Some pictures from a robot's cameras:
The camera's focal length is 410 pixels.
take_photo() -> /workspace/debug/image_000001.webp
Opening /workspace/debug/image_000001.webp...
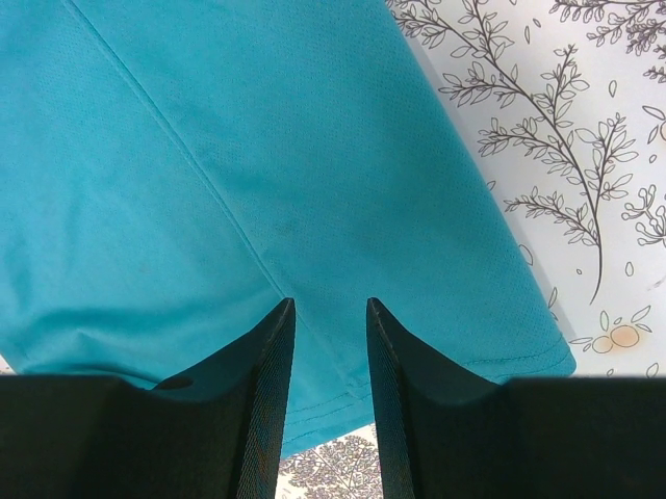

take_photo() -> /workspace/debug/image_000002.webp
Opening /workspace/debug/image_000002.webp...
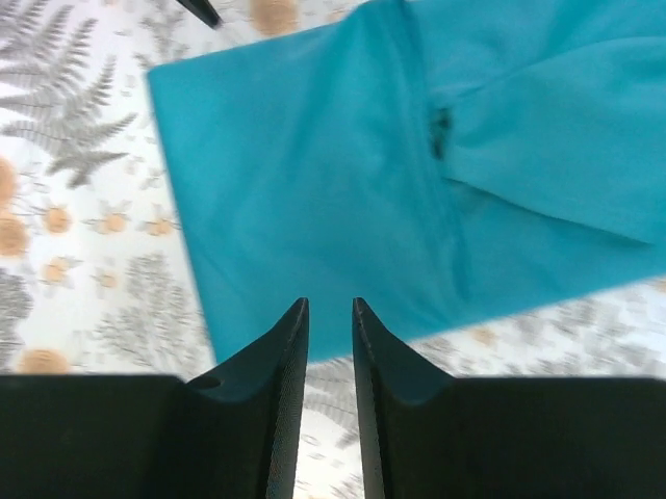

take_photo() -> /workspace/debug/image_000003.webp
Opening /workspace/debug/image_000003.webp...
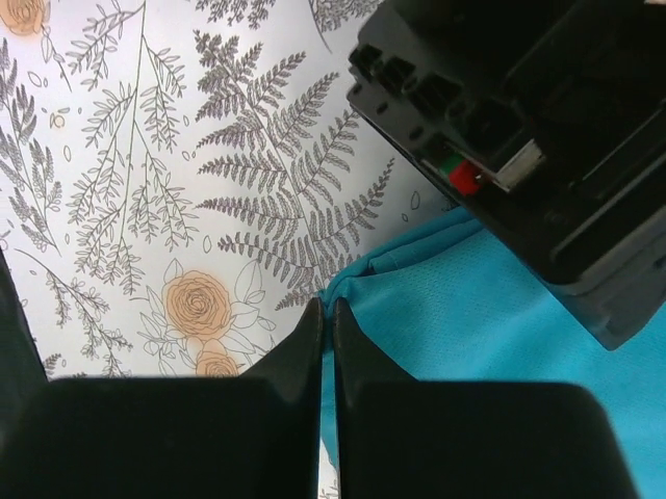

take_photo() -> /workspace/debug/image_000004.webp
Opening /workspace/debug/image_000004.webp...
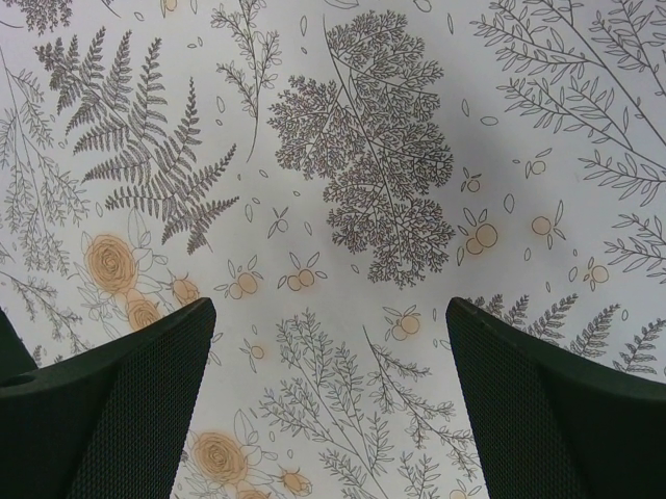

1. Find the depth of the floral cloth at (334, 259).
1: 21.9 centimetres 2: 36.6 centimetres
1
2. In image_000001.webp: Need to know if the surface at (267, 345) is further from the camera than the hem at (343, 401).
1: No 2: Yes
1
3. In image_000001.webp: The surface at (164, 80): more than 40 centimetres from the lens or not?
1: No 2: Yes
1
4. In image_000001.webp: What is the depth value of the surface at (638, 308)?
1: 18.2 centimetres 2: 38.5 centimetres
1
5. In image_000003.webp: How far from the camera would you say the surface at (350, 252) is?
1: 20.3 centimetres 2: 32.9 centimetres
1
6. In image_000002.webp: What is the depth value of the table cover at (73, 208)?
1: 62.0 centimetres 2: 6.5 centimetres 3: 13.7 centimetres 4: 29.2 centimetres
4
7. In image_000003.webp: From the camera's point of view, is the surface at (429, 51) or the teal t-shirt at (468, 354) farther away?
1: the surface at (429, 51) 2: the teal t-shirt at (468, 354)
2
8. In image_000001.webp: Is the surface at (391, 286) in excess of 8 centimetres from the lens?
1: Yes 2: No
1
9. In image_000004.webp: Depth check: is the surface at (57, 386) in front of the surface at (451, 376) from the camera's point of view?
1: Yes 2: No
1
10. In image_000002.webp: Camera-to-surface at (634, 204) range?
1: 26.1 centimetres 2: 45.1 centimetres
1
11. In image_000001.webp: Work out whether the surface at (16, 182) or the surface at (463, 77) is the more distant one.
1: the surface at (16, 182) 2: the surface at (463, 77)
1
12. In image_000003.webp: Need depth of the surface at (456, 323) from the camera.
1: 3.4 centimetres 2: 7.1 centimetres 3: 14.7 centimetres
3
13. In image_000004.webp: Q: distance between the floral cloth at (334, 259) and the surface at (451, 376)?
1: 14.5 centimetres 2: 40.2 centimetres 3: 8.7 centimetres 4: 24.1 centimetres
3
